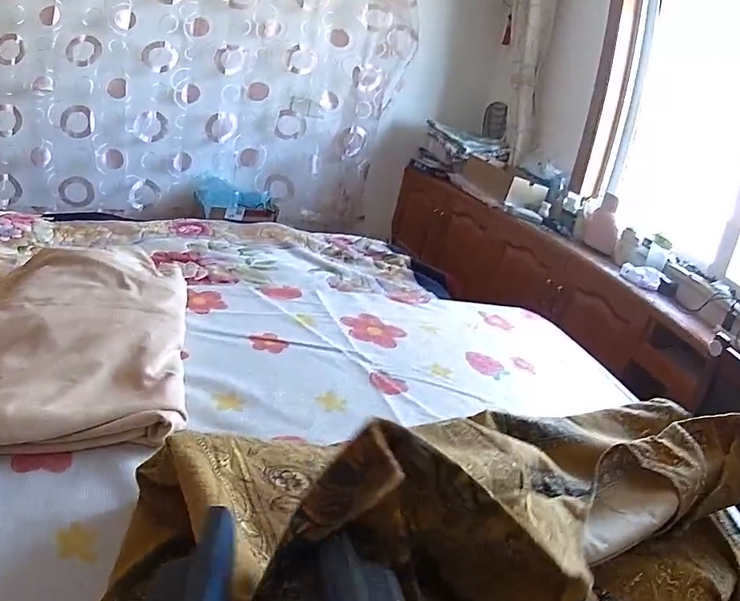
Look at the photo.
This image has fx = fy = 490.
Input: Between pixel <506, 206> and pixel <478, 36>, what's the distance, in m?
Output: approximately 1.13 metres
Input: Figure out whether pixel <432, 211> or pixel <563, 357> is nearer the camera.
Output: pixel <563, 357>
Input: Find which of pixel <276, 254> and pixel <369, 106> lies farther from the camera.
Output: pixel <369, 106>
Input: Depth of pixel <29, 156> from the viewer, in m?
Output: approximately 1.65 metres
